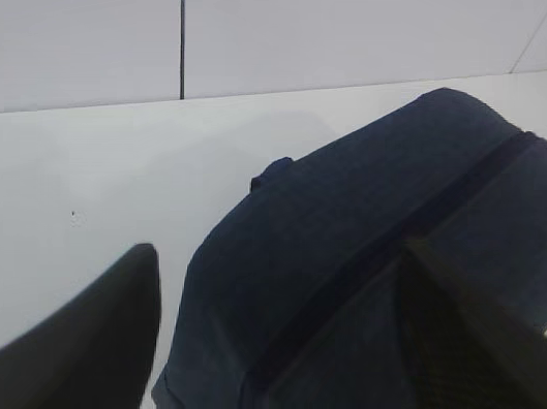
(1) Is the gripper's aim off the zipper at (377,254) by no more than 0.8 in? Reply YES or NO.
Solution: NO.
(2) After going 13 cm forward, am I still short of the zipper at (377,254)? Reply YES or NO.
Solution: NO.
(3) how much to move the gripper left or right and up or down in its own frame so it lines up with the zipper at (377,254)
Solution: 1.4 in to the right and 1.1 in down.
